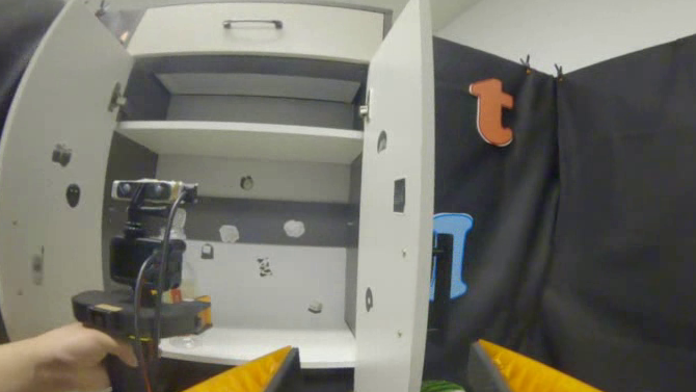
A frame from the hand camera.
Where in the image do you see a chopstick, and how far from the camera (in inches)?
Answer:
Not in frame.
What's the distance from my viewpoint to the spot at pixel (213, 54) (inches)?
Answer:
21.2 inches.
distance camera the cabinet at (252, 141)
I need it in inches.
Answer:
24.4 inches.
